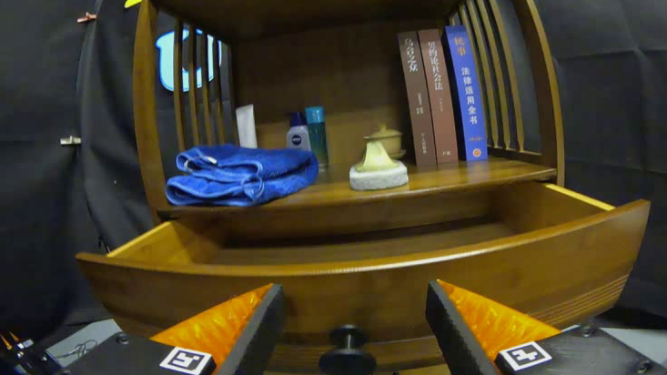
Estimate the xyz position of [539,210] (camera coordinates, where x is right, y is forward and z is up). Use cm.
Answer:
(24.8, 29.9, -3.7)

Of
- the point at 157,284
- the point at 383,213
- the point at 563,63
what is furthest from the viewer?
the point at 563,63

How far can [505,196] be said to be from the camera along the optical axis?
1.293 feet

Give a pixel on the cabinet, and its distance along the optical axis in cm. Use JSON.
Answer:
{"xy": [348, 100], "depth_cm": 63.5}

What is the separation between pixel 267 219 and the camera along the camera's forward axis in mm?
496

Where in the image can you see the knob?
(346, 361)

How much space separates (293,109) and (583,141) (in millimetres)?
836

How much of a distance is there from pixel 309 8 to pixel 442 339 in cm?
60.2

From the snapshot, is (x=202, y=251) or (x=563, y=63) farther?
(x=563, y=63)

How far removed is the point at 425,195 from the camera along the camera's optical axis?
31.0 centimetres

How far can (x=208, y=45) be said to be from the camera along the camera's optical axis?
54.1cm

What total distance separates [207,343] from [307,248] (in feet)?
1.198

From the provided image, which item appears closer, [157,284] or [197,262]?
[157,284]

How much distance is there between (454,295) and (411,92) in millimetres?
419

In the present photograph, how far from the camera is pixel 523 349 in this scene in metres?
0.063

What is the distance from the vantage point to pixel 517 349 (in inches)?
2.53

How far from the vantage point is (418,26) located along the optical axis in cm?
57.1

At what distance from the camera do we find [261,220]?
497 mm

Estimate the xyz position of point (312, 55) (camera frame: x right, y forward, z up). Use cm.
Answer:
(-5.3, 61.9, 34.5)
